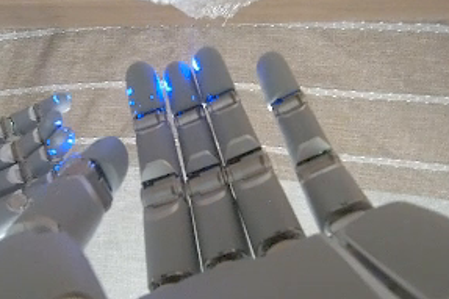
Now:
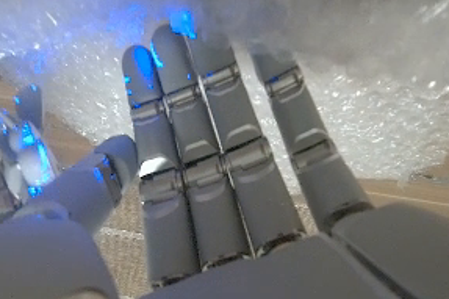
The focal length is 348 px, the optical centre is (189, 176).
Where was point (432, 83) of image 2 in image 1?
out of view
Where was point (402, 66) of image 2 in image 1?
out of view
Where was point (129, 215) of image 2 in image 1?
hidden
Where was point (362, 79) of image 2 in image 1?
out of view
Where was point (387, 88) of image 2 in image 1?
out of view
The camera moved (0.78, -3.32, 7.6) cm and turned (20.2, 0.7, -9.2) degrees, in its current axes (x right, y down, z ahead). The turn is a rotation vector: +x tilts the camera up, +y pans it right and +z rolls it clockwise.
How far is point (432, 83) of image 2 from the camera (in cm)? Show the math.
Same point in image 1: out of view, so can't triangulate
Depth ≈ 14.4 cm
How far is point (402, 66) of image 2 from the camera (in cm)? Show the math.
Same point in image 1: out of view, so can't triangulate
Depth ≈ 13.8 cm
